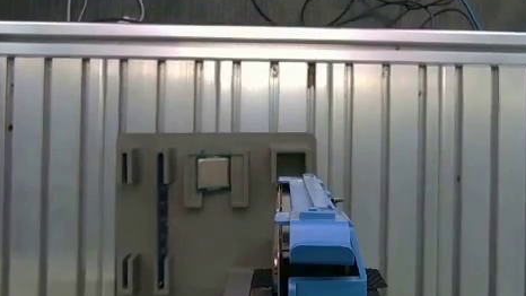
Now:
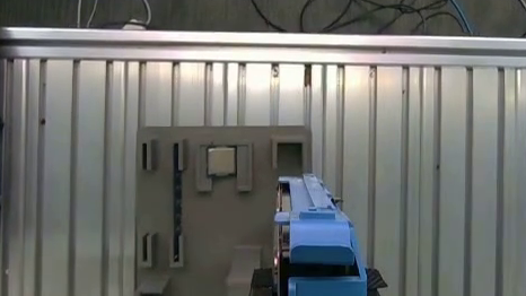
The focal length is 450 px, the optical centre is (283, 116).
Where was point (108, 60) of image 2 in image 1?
[85, 57]
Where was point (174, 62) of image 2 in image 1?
[159, 60]
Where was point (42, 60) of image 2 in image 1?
[9, 58]
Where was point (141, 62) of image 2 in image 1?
[122, 60]
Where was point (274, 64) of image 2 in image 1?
[274, 63]
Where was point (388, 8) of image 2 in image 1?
[394, 4]
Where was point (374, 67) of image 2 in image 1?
[386, 65]
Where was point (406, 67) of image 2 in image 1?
[423, 65]
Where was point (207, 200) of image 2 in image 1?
[196, 218]
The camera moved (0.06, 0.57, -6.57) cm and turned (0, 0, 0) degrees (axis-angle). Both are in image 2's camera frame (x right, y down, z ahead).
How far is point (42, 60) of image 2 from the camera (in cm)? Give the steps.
In image 1: (9, 58)
Lens distortion: small
With the camera's turn undone = (9, 58) rotated by (0, 0, 0) degrees = (9, 58)
Parallax in x = 9 - 42 = -33 px
Pixels from centre = 9 - 283 = -274 px
Depth = (focal length * move right - pixels from centre * move ahead) / parallax = (450 * 0.06 - (-274) * (-6.57)) / (-33) = (27 - 1800.18) / (-33) = -1773.18 / (-33) = 53.7 cm
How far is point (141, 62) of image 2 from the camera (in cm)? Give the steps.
In image 1: (122, 60)
Lens distortion: small
With the camera's turn undone = (122, 60) rotated by (0, 0, 0) degrees = (122, 60)
Parallax in x = 122 - 141 = -19 px
Pixels from centre = 122 - 283 = -161 px
Depth = (focal length * move right - pixels from centre * move ahead) / parallax = (450 * 0.06 - (-161) * (-6.57)) / (-19) = (27 - 1057.77) / (-19) = -1030.77 / (-19) = 54.3 cm
